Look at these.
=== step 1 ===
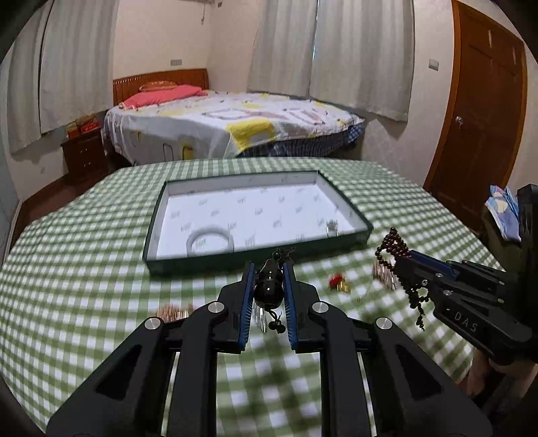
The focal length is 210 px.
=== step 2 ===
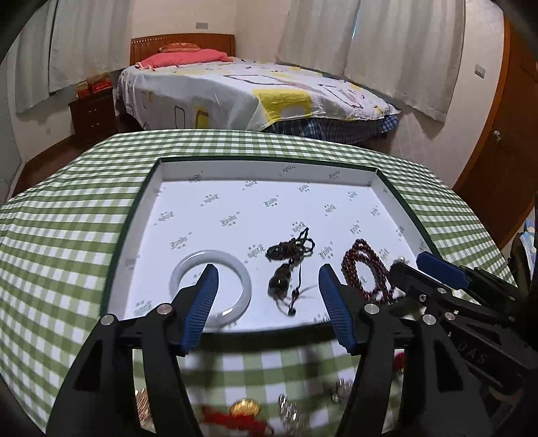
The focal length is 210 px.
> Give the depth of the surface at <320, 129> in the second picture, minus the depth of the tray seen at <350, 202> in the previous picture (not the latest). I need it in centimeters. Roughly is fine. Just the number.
30
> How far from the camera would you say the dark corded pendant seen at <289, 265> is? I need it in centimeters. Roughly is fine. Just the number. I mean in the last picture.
18
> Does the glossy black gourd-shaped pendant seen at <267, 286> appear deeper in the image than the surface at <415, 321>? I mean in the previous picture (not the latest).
nope
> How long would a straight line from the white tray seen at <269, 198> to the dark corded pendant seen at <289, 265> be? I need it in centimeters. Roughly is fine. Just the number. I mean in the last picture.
10
